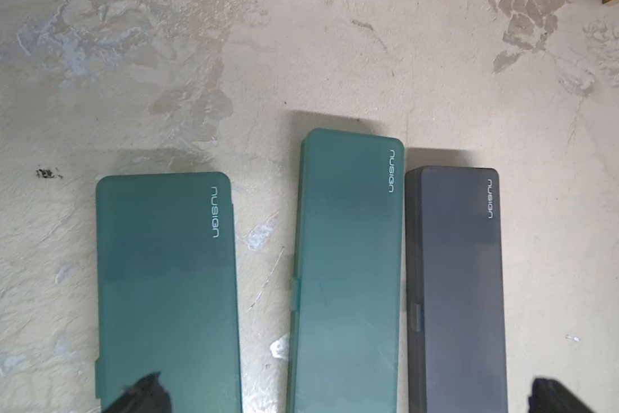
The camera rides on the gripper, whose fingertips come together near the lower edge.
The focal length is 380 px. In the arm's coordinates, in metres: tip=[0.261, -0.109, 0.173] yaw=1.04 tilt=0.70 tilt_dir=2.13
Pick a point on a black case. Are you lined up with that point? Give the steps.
Black case: pixel (457, 383)
Spot straight below the gripper: (262, 301)
Offset right in the picture ≈ 0.129 m
Offset up in the picture ≈ -0.055 m
Picture right, in the arm's axes = (cos(yaw), sin(yaw)) = (cos(1.04), sin(1.04)) = (0.506, 0.862)
Picture up, in the arm's axes = (-sin(yaw), cos(yaw)) = (-0.862, 0.506)
Move = offset right × picture right + offset up × picture up = 0.129 × (0.506, 0.862) + (-0.055) × (-0.862, 0.506) = (0.113, 0.083) m
Goal = tip + move = (0.261, -0.109) + (0.113, 0.083) = (0.374, -0.026) m
Distance to move = √(0.113² + 0.083²) = 0.140 m
Lined up (within 0.02 m)? 0.140 ≥ 0.02, so no
